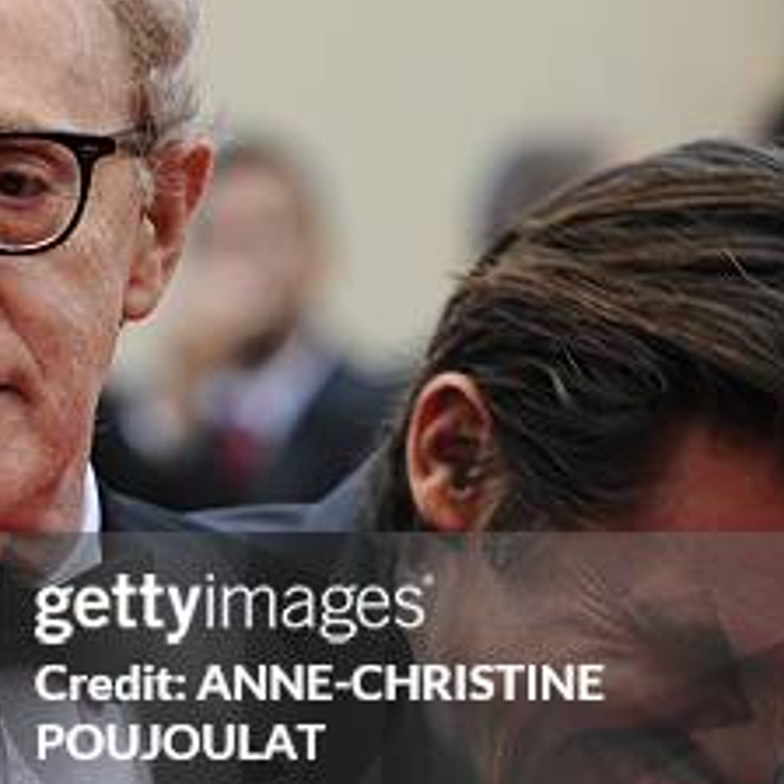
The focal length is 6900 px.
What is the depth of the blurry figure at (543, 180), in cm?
1418.0
